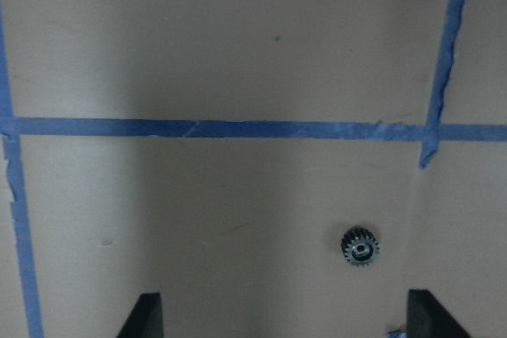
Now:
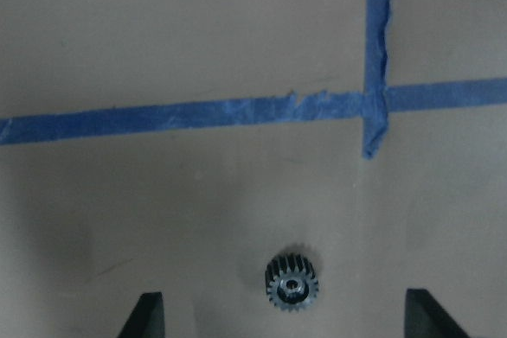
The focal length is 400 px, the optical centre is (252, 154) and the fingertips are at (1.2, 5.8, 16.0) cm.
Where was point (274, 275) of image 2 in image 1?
[352, 240]
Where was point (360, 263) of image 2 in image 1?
[406, 239]
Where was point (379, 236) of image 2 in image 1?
[421, 222]
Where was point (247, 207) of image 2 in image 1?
[337, 193]
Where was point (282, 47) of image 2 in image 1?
[377, 92]
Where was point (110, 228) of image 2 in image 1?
[243, 199]
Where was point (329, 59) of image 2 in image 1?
[406, 102]
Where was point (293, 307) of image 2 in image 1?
[360, 263]
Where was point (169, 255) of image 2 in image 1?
[279, 221]
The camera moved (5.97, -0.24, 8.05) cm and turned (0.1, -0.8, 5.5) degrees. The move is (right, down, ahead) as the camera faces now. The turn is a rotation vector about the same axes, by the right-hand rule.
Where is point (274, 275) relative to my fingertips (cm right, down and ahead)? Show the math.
Same point in image 1: (352, 240)
Lens distortion: small
Corrected for the turn = (352, 240) rotated by (-0.1, 0.8, -5.5) degrees = (366, 231)
Disparity in x = 366 - 274 = 92 px
Pixels from centre = 366 - 252 = 114 px
Depth = (focal length · move right - pixels from centre · move ahead) / disparity = (400 · 5.97 - 114 · 8.05) / 92 = (2388 - 917.7) / 92 = 1470.3 / 92 = 16.0 cm
Right of the camera = (x - centre x) · depth / focal length = (274 - 252) · 16.0 / 400 = 0.9 cm
Down from the camera = (y - centre y) · depth / focal length = (275 - 154) · 16.0 / 400 = 4.8 cm
From the fingertips = (right, down, depth) - fingertips = (0.9, 4.8, 16.0) - (1.2, 5.8, 16.0) = (-0.3, -1.0, 0.0) cm
Between the fingers? yes
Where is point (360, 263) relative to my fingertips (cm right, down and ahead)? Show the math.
Same point in image 1: (406, 239)
Lens distortion: small
Corrected for the turn = (406, 239) rotated by (-0.1, 0.8, -5.5) degrees = (420, 225)
Disparity in x = 420 - 360 = 60 px
Pixels from centre = 420 - 252 = 168 px
Depth = (focal length · move right - pixels from centre · move ahead) / disparity = (400 · 5.97 - 168 · 8.05) / 60 = (2388 - 1352.4) / 60 = 1035.6 / 60 = 17.3 cm
Right of the camera = (x - centre x) · depth / focal length = (360 - 252) · 17.3 / 400 = 4.7 cm
Down from the camera = (y - centre y) · depth / focal length = (263 - 154) · 17.3 / 400 = 4.7 cm
From the fingertips = (right, down, depth) - fingertips = (4.7, 4.7, 17.3) - (1.2, 5.8, 16.0) = (3.5, -1.1, 1.3) cm
Between the fingers? maybe
